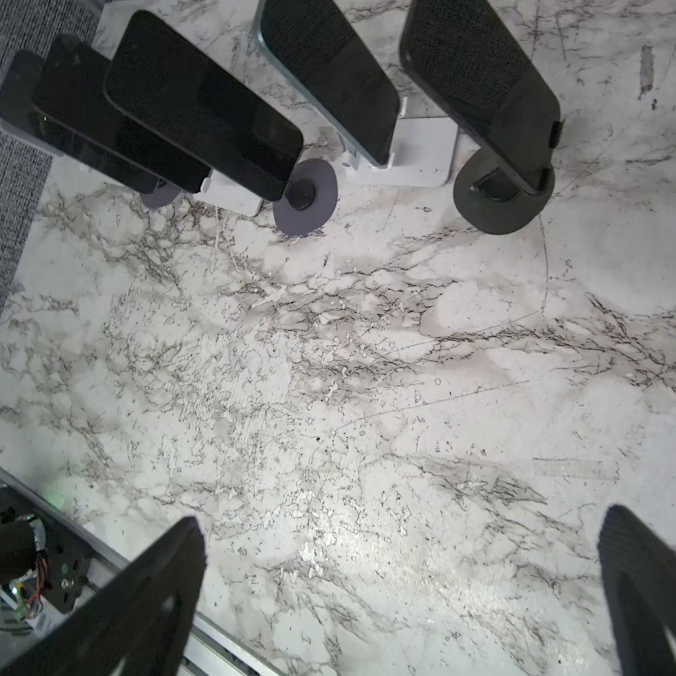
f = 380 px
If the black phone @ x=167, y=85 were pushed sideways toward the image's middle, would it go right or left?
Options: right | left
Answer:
right
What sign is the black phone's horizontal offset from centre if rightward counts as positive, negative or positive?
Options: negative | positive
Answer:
negative
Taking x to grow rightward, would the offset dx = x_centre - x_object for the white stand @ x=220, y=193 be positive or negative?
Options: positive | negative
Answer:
positive
